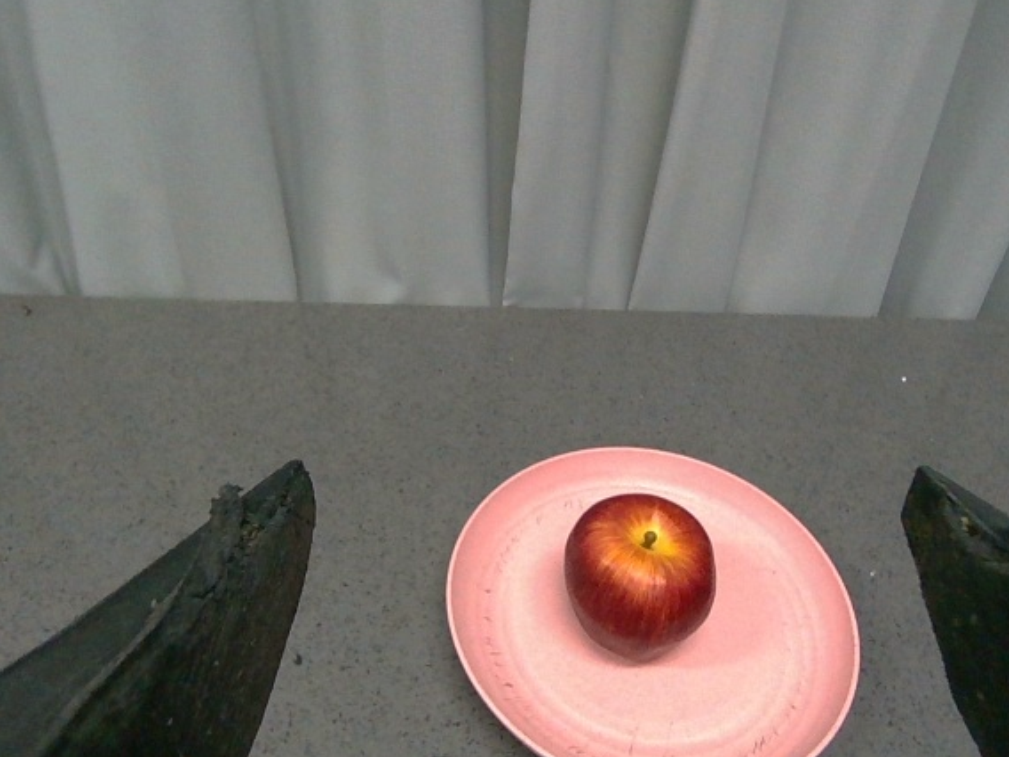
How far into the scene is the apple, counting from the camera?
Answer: roughly 35.3cm
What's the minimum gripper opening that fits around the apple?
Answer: roughly 8.0cm
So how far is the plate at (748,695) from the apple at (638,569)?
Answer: roughly 9.3cm
